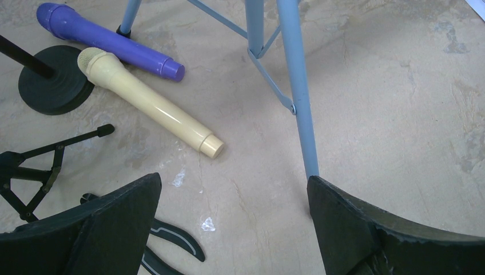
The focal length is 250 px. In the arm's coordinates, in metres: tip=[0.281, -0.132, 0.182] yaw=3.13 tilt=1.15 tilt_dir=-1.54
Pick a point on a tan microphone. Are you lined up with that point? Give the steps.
Tan microphone: pixel (148, 106)
Going straight down, the gripper lands at: (250, 199)
Gap right in the image: about -0.130 m
Gap up in the image: about 0.113 m
Image right, in the arm's axes = (cos(yaw), sin(yaw)) = (cos(3.13), sin(3.13)) = (-1.000, 0.012)
Image up, in the arm's axes = (-sin(yaw), cos(yaw)) = (-0.012, -1.000)
Move = gap right * image right + gap up * image up = -0.130 * (-1.000, 0.012) + 0.113 * (-0.012, -1.000) = (0.129, -0.115) m
Target = tip + move = (0.281, -0.132) + (0.129, -0.115) = (0.410, -0.247) m
Distance to move = sqrt(0.129^2 + (-0.115)^2) = 0.173 m
Lined up (within 0.02 m)? 0.173 >= 0.02, so no
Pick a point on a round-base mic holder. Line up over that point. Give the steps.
Round-base mic holder: pixel (54, 86)
Going straight down, the gripper lands at: (250, 199)
Gap right in the image: about -0.281 m
Gap up in the image: about 0.155 m
Image right, in the arm's axes = (cos(yaw), sin(yaw)) = (cos(3.13), sin(3.13)) = (-1.000, 0.012)
Image up, in the arm's axes = (-sin(yaw), cos(yaw)) = (-0.012, -1.000)
Move = gap right * image right + gap up * image up = -0.281 * (-1.000, 0.012) + 0.155 * (-0.012, -1.000) = (0.279, -0.158) m
Target = tip + move = (0.281, -0.132) + (0.279, -0.158) = (0.560, -0.290) m
Distance to move = sqrt(0.279^2 + (-0.158)^2) = 0.321 m
Already lined up (within 0.02 m)? 0.321 >= 0.02, so no
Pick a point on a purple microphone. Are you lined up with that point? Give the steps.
Purple microphone: pixel (108, 40)
Going straight down, the gripper lands at: (250, 199)
Gap right in the image: about -0.200 m
Gap up in the image: about 0.216 m
Image right, in the arm's axes = (cos(yaw), sin(yaw)) = (cos(3.13), sin(3.13)) = (-1.000, 0.012)
Image up, in the arm's axes = (-sin(yaw), cos(yaw)) = (-0.012, -1.000)
Move = gap right * image right + gap up * image up = -0.200 * (-1.000, 0.012) + 0.216 * (-0.012, -1.000) = (0.197, -0.218) m
Target = tip + move = (0.281, -0.132) + (0.197, -0.218) = (0.478, -0.350) m
Distance to move = sqrt(0.197^2 + (-0.218)^2) = 0.294 m
Lined up (within 0.02 m)? 0.294 >= 0.02, so no
